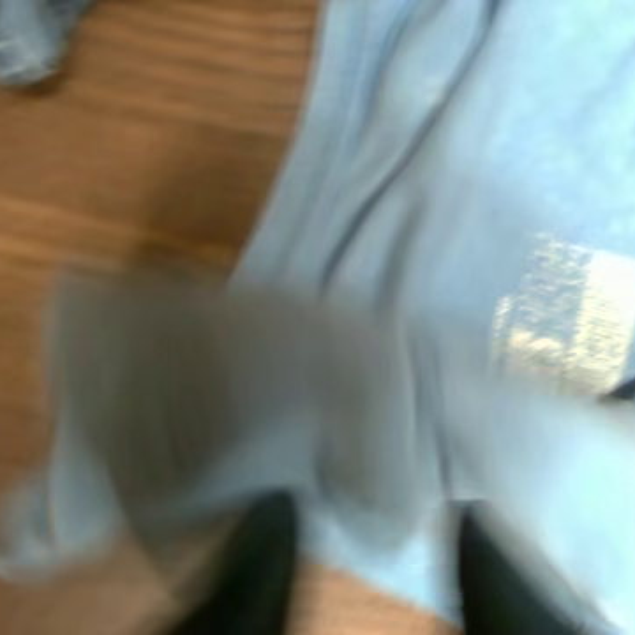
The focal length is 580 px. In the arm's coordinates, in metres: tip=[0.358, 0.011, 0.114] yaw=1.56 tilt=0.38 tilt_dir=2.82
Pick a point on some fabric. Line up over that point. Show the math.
Fabric: at (0, 37)
Where the gripper would land: (339, 379)
Gap right in the image ≈ -0.098 m
Gap up in the image ≈ 0.107 m
Image right, in the arm's axes = (cos(yaw), sin(yaw)) = (cos(1.56), sin(1.56)) = (0.011, 1.000)
Image up, in the arm's axes = (-sin(yaw), cos(yaw)) = (-1.000, 0.011)
Move = gap right × image right + gap up × image up = -0.098 × (0.011, 1.000) + 0.107 × (-1.000, 0.011) = (-0.108, -0.097) m
New position = tip + move = (0.358, 0.011) + (-0.108, -0.097) = (0.250, -0.086) m
Length of the move = √((-0.108)² + (-0.097)²) = 0.145 m
Lined up to begin with (within 0.02 m)? 0.145 ≥ 0.02, so no
